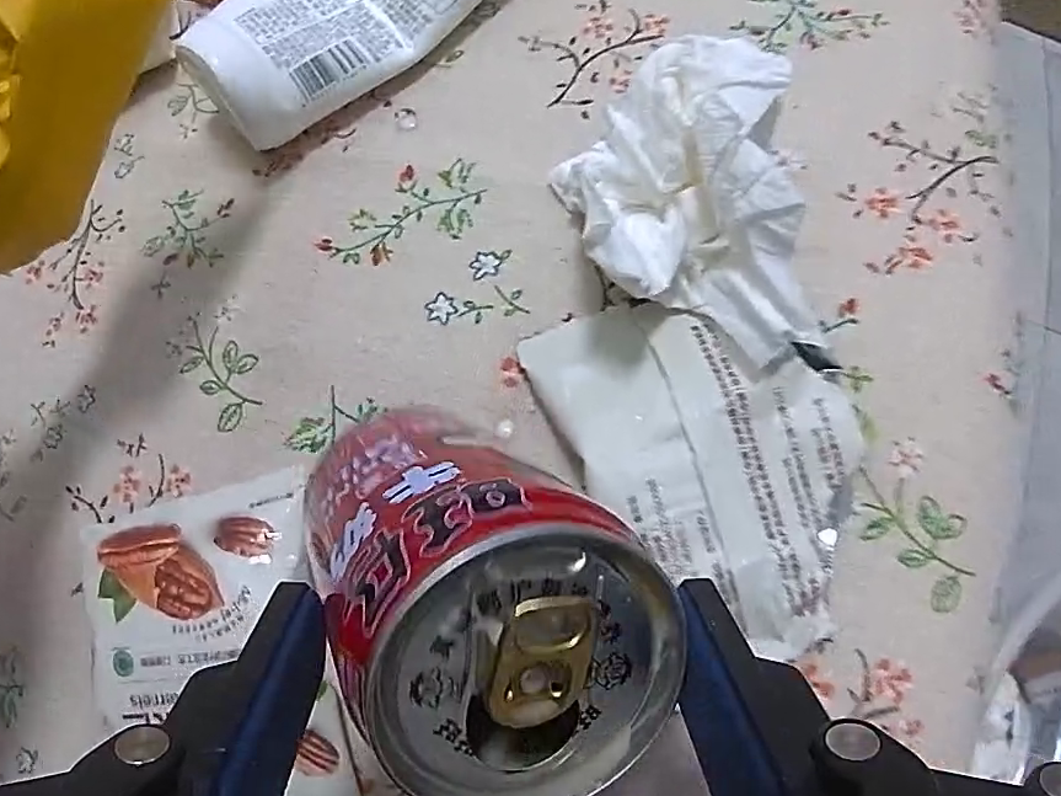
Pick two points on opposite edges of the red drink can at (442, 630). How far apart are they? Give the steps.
Actual size ≈ 4.4 cm
Edges: (344, 696), (613, 517)
Apparent size = √((613 - 344)² + (696 - 517)²) = 323 px
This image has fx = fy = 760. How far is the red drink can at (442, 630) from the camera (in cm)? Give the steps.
Depth = focal length · actual size / apparent size = 760 · 4.4 / 323 = 10.4 cm
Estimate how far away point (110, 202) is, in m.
0.254
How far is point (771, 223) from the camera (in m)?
0.157
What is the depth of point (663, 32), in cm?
22.7
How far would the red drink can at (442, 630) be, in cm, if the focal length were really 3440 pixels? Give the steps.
Depth = focal length · actual size / apparent size = 3440 · 4.4 / 323 = 46.9 cm
